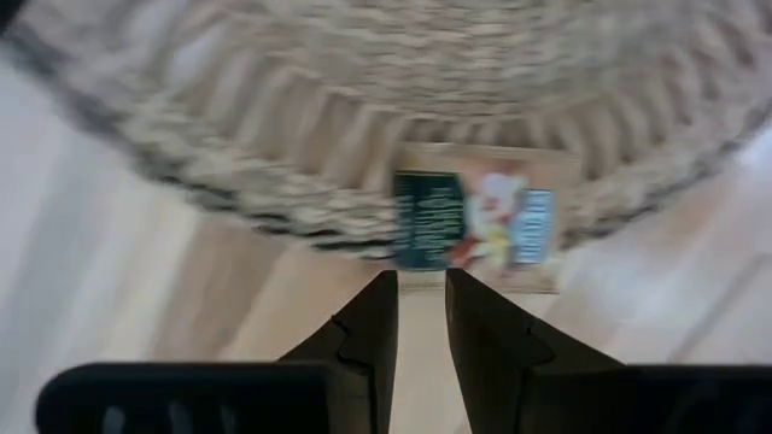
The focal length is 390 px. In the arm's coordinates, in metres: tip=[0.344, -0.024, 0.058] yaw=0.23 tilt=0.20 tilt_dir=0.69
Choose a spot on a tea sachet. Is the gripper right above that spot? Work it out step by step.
Tea sachet: at (475, 217)
Where the gripper would land: (387, 229)
Error right in the picture ~ 0.040 m
Error up in the picture ~ 0.003 m
Picture right, in the arm's axes = (cos(yaw), sin(yaw)) = (cos(0.23), sin(0.23)) = (0.974, 0.228)
Picture up, in the arm's axes = (-sin(yaw), cos(yaw)) = (-0.228, 0.974)
Move = error right * picture right + error up * picture up = 0.040 * (0.974, 0.228) + 0.003 * (-0.228, 0.974) = (0.038, 0.012) m
Target = tip + move = (0.344, -0.024) + (0.038, 0.012) = (0.382, -0.012) m
Length of the move = sqrt(0.038**2 + 0.012**2) = 0.040 m
Lined up (within 0.02 m)? 0.040 >= 0.02, so no
